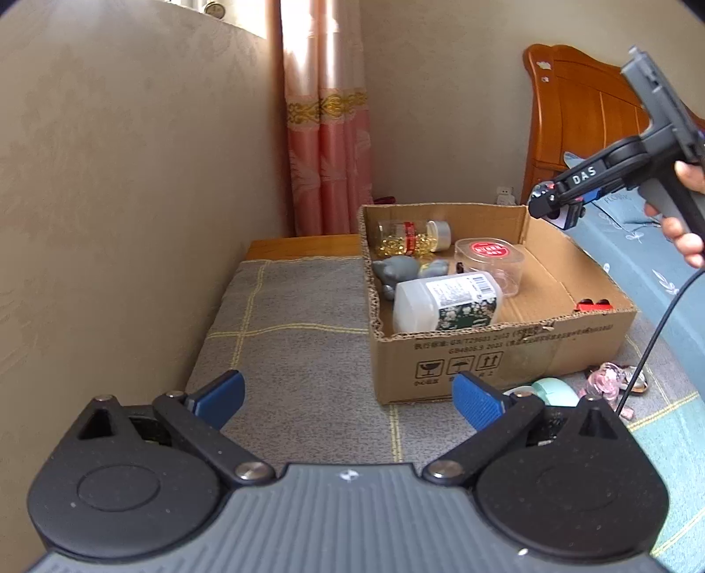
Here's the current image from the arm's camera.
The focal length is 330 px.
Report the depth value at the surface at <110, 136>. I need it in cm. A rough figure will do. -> 18 centimetres
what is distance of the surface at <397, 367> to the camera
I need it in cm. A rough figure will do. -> 23 centimetres
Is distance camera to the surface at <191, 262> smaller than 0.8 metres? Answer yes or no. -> yes
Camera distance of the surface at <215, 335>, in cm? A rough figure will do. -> 33 centimetres
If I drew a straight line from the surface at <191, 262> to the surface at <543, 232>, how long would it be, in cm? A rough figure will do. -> 44 centimetres
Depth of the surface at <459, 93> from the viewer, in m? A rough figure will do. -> 1.12 metres
